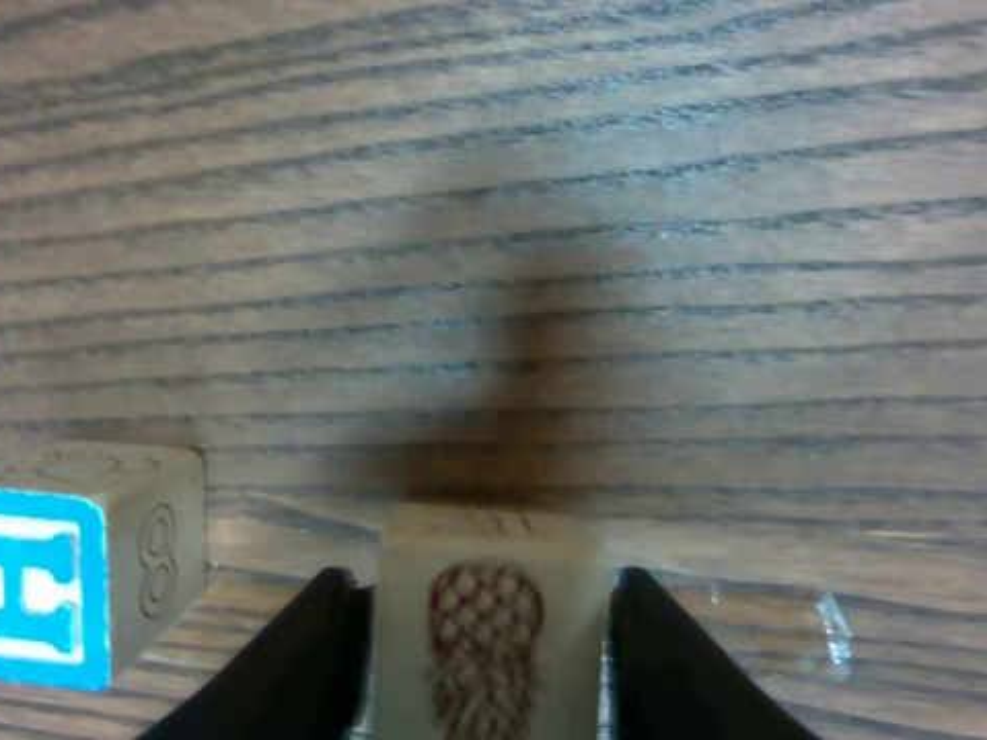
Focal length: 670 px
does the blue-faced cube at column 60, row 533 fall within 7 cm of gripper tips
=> Yes
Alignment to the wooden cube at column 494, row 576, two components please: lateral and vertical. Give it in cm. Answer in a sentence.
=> You point straight at the wooden cube at column 494, row 576 after moving 0.4 cm to the right and 1.4 cm up.
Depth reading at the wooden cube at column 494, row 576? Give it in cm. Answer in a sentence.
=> Looking through the camera, the wooden cube at column 494, row 576 is about 8.1 cm away.
